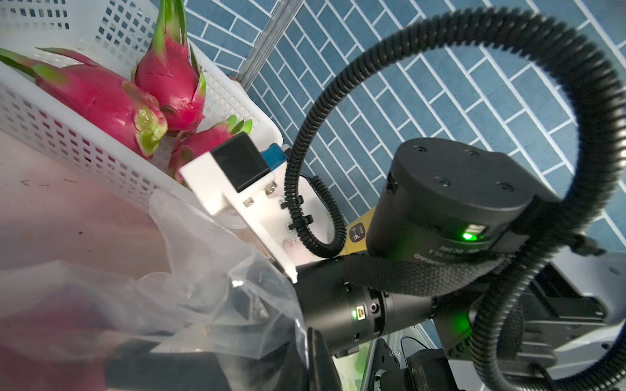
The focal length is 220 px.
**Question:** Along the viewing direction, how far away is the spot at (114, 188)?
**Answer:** 23.5 centimeters

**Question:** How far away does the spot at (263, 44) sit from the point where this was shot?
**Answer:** 60.7 centimeters

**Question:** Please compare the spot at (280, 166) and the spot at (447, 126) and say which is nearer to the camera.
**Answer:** The spot at (280, 166)

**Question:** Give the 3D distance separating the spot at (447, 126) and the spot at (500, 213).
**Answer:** 50.5 centimeters

